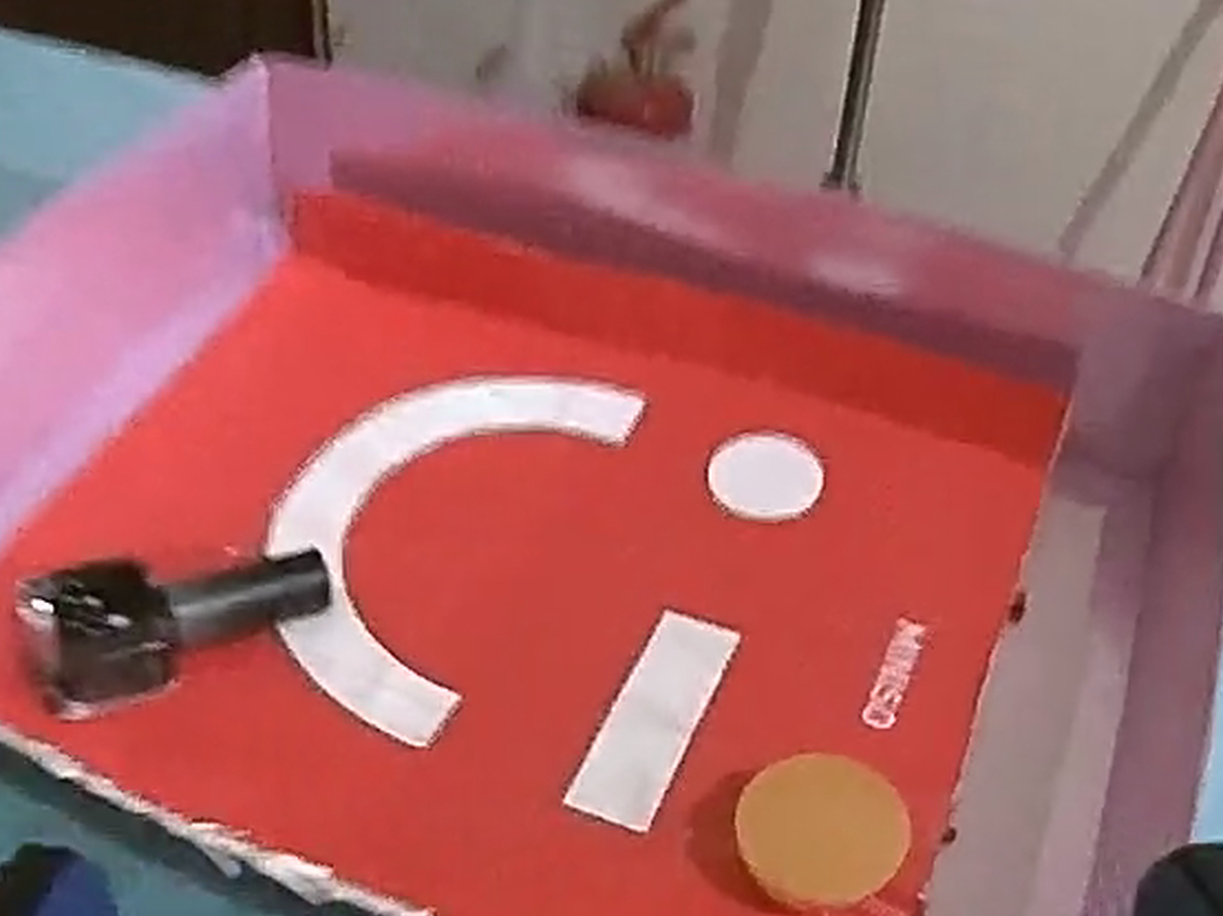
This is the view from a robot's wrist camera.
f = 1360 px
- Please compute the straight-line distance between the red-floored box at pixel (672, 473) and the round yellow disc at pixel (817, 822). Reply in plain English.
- 13.0 cm
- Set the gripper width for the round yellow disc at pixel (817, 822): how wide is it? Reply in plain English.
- The round yellow disc at pixel (817, 822): about 3.8 cm.
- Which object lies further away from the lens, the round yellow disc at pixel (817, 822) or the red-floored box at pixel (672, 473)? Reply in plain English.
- The red-floored box is farther.
